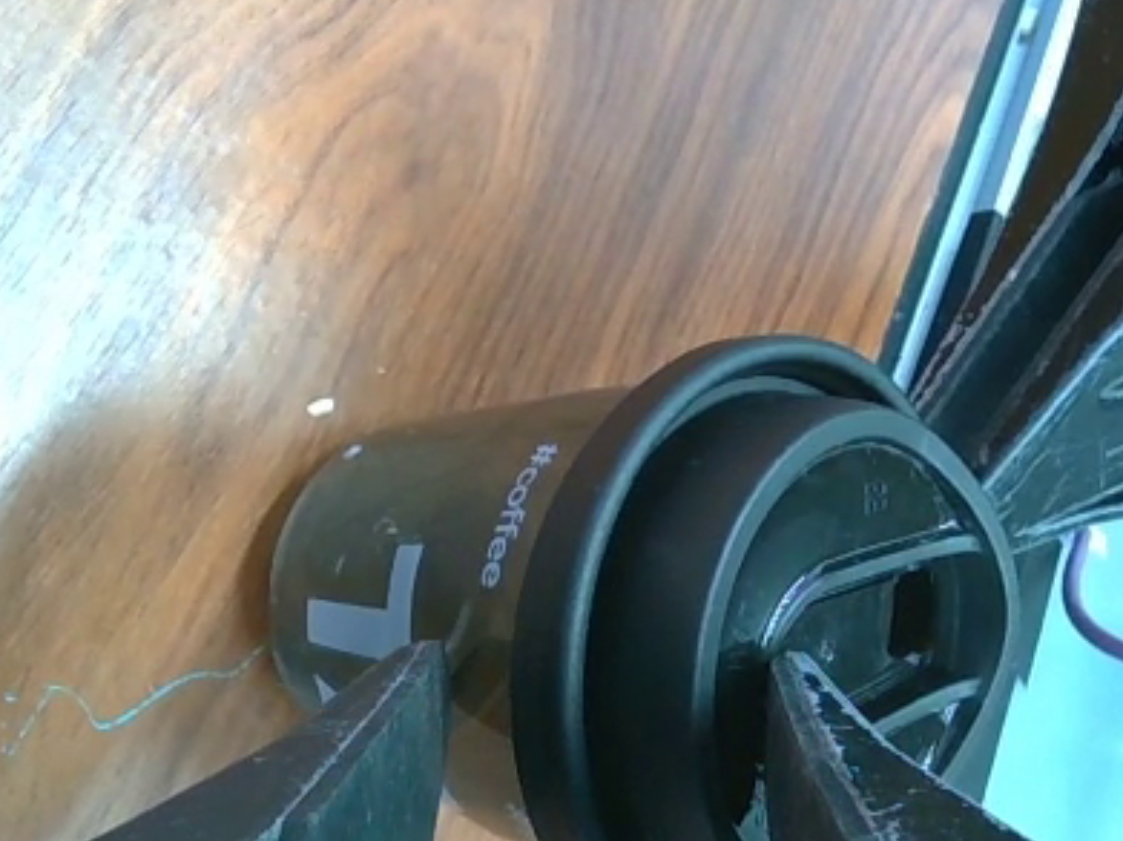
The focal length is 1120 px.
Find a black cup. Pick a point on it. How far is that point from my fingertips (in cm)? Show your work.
Where the fingertips would meet: pixel (596, 673), depth ≈ 14.8 cm
Black cup: pixel (613, 558), depth ≈ 13.6 cm
Ahead = object depth - fingertip depth = 13.6 - 14.8 = -1.2 cm
Right of the fingertips ≈ 0.3 cm
Down from the fingertips ≈ -1.6 cm
Total distance = √(ahead² + right² + down²) = √((-1.2)² + 0.3² + (-1.6)²) = 2.0 cm
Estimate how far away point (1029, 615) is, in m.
0.454
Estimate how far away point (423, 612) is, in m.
0.156
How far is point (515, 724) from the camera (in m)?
0.133
